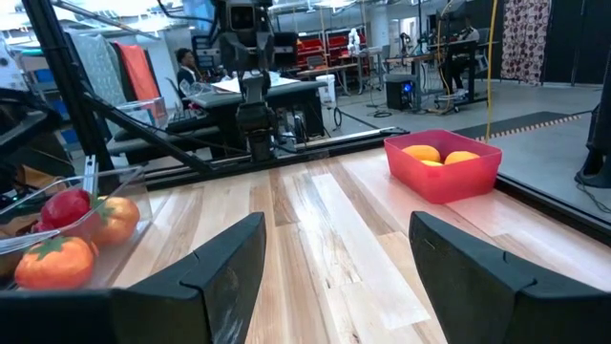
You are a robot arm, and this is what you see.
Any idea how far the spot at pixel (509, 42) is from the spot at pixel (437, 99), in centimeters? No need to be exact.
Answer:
~188 cm
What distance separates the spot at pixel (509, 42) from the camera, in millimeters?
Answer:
The camera is 5114 mm from the spot at pixel (509, 42).
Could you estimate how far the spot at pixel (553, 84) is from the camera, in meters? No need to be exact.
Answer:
Estimated at 4.93 m.
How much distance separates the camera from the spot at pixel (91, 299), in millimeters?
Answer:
Approximately 36 mm.
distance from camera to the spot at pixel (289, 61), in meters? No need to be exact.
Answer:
0.59 m, roughly.
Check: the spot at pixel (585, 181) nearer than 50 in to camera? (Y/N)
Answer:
N
